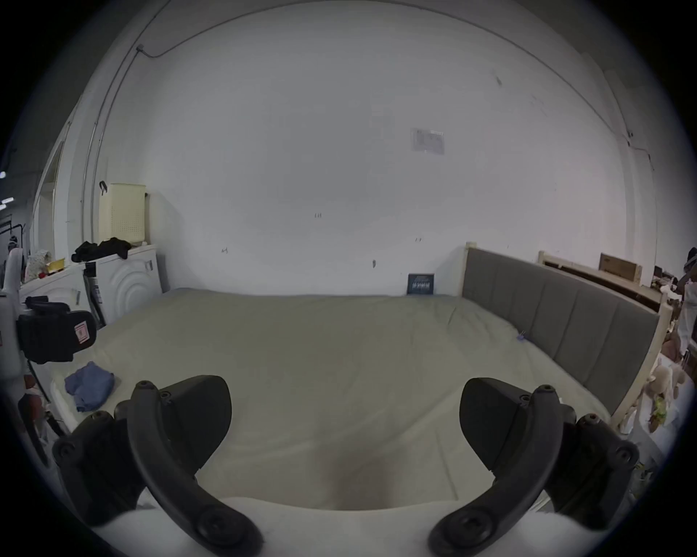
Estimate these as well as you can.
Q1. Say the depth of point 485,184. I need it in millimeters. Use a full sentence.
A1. Measured from the camera, point 485,184 is 1112 millimeters away.

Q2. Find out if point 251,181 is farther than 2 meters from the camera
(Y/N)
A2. N

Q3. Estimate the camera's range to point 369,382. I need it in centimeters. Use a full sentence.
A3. The camera sees point 369,382 at a depth of 50.7 centimeters.

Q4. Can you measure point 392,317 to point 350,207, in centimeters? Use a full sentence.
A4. The segment joining point 392,317 and point 350,207 has a length of 67.0 centimeters.

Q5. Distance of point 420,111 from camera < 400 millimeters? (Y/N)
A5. N

